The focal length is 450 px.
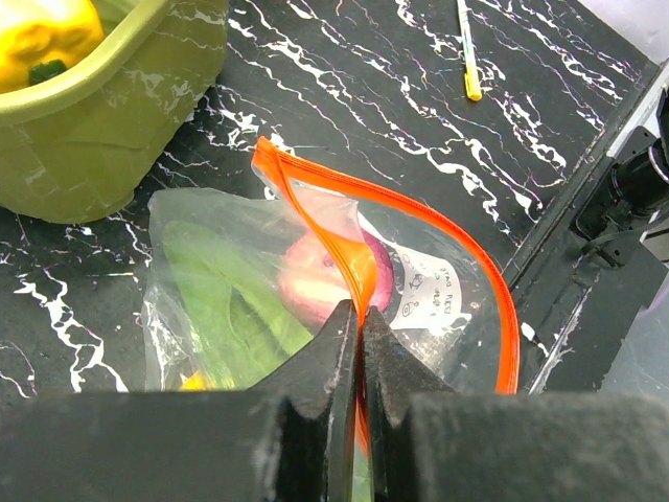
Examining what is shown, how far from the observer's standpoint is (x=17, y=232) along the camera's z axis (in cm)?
35.3

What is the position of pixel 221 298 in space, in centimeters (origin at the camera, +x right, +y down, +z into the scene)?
(-8.4, 3.6, 34.6)

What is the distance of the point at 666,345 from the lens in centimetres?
43.1

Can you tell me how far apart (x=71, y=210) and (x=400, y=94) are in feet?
1.073

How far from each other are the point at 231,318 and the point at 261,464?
316 millimetres

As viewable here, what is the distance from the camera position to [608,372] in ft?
1.335

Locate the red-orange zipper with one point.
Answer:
[434, 219]

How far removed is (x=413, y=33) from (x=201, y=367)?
426 mm

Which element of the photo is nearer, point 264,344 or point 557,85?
point 264,344

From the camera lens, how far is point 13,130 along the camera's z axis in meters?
0.229

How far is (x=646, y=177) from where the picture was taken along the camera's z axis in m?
0.435

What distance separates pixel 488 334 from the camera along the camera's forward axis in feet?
1.293

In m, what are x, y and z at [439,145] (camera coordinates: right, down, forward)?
(0.110, -0.109, 0.465)

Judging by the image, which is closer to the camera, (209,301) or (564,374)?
(209,301)

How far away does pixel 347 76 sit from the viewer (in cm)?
47.3

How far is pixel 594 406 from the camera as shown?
0.107ft

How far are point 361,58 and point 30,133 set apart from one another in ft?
1.124

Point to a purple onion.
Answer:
[313,276]
